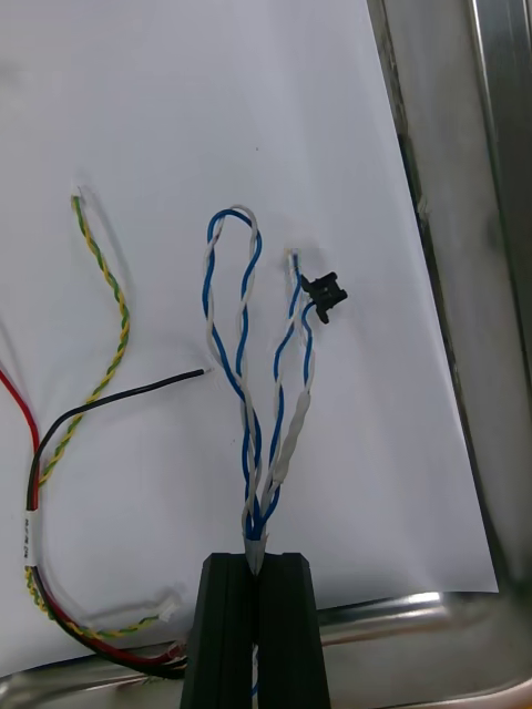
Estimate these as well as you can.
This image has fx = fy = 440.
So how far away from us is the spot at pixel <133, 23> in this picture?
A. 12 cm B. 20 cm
A.
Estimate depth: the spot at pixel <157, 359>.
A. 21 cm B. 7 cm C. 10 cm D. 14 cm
D.
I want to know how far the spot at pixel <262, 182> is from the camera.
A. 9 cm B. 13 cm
B.
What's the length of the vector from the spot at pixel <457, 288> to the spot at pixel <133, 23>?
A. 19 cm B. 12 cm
B.
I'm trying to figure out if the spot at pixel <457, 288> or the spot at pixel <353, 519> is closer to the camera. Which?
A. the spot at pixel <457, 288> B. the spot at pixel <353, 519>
A.
